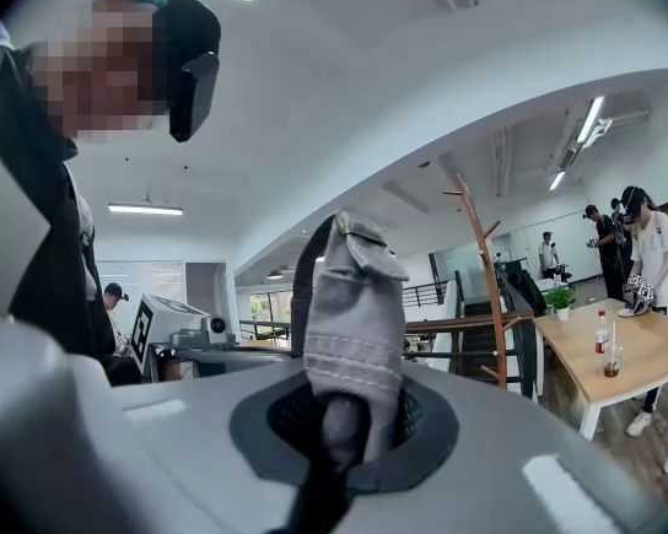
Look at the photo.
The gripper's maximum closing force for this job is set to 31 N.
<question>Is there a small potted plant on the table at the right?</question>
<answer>Yes, a small potted plant sits on that table.</answer>
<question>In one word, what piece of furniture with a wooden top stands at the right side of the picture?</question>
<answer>Table</answer>
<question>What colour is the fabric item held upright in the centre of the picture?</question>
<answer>Grey</answer>
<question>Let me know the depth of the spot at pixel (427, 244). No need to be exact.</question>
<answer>7.3 m.</answer>
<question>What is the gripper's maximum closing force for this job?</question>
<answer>31 N</answer>
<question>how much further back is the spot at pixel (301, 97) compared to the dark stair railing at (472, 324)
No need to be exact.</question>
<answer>1.0 m.</answer>
